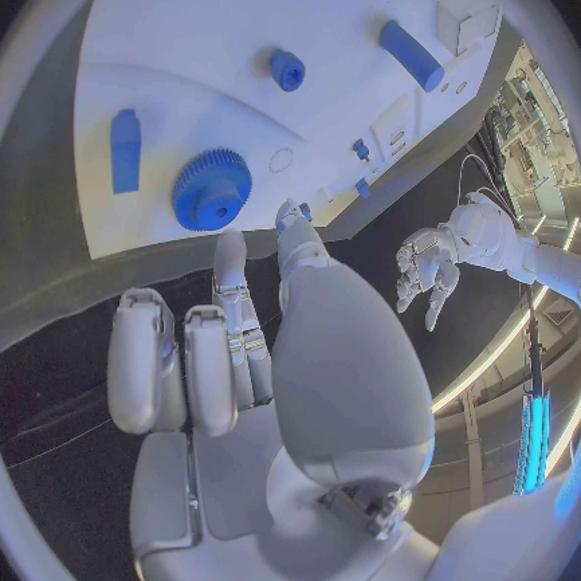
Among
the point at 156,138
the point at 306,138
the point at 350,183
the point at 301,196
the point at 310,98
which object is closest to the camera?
the point at 156,138

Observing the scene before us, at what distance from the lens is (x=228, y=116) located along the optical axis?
8.3cm

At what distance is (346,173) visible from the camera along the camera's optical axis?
22.7 cm

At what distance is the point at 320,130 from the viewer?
12.1cm

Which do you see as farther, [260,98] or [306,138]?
[306,138]

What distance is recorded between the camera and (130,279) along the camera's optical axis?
0.14 m

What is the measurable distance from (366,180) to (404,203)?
1.642 feet

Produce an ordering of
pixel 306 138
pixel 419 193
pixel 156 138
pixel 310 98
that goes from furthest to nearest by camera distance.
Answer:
pixel 419 193 > pixel 306 138 > pixel 310 98 > pixel 156 138

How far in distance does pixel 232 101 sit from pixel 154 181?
6.1 centimetres

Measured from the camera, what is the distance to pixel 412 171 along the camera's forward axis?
0.38 metres

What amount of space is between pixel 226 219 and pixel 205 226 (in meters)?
0.02

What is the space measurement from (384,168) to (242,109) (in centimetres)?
29.3

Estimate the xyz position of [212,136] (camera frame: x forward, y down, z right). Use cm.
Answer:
(8.8, -7.5, -4.6)

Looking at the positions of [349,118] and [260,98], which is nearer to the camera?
[260,98]

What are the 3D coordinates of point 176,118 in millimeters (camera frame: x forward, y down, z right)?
(65, -71, -58)

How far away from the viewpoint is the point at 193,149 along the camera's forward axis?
0.09 metres

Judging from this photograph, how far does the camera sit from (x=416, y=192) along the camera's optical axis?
1.912ft

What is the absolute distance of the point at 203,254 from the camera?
0.20 m

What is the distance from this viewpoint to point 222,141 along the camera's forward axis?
9.5 cm

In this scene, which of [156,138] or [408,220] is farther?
[408,220]

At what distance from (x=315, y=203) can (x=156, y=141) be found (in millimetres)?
227

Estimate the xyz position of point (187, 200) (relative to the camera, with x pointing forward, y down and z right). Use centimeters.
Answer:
(10.3, -4.8, -6.8)

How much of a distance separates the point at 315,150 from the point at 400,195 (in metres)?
0.60
